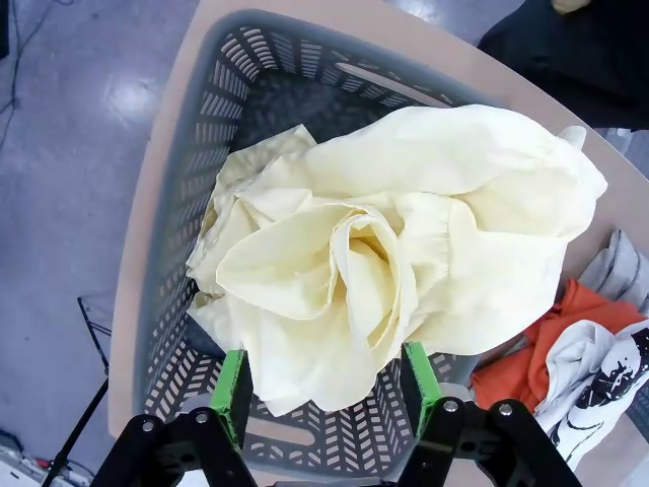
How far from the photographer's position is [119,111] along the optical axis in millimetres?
1069

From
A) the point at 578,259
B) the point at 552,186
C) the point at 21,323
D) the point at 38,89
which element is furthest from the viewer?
the point at 21,323

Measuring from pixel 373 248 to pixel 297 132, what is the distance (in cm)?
13.2

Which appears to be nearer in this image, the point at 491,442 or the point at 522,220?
the point at 491,442

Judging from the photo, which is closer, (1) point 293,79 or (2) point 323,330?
(2) point 323,330

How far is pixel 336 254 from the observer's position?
0.574 feet

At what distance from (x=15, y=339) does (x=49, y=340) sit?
264 mm

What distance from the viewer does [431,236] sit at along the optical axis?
0.733 ft

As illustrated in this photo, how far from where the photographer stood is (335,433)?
31.0cm

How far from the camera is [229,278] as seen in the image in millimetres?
183

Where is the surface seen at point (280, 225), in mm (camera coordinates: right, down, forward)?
(-20, -9, 177)

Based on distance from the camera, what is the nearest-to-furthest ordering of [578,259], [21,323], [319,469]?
1. [319,469]
2. [578,259]
3. [21,323]

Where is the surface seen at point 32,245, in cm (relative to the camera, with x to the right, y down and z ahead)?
(-121.3, 0.3, 119.4)

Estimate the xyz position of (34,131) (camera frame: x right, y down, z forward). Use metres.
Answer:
(-1.112, -0.437, 1.054)

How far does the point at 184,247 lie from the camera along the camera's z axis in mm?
246

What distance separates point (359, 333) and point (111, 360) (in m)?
0.341

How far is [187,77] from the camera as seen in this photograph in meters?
0.280

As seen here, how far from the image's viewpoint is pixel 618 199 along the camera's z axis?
0.329m

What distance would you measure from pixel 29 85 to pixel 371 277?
155.2 cm

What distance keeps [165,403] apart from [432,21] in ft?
4.113

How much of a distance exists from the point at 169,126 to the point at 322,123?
0.135 meters

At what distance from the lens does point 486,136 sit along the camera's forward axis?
17.3 cm

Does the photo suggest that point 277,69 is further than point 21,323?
No
